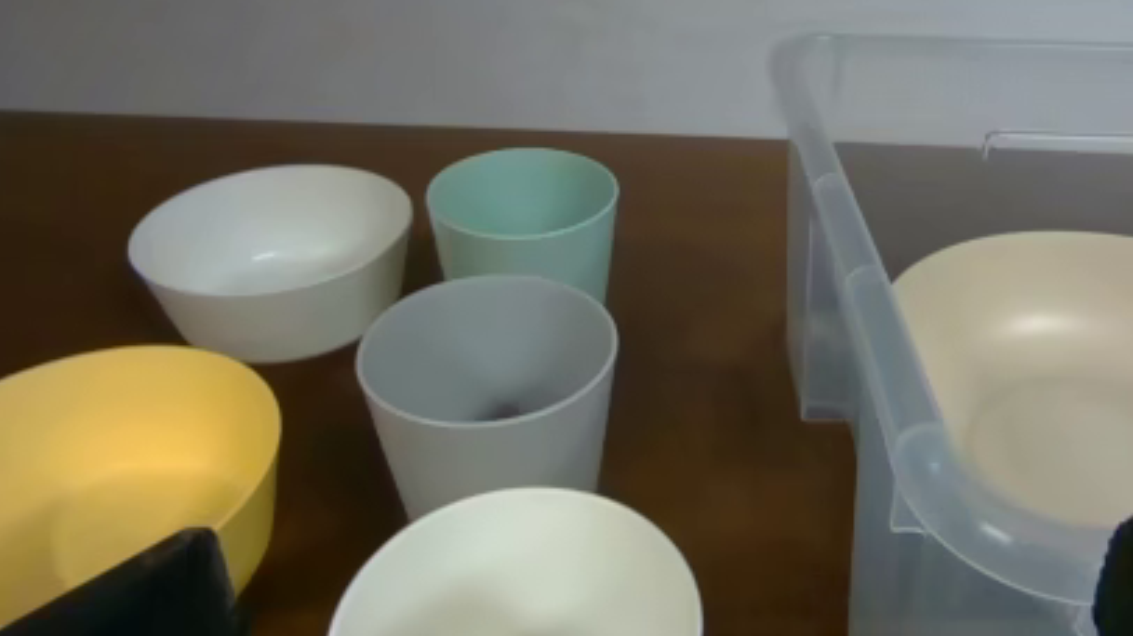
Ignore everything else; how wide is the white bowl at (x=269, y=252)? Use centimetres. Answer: 11.2 cm
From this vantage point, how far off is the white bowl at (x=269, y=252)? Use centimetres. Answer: 45.1 cm
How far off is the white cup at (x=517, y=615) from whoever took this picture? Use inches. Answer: 9.1 in
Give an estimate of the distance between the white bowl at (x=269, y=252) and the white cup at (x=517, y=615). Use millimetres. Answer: 289 mm
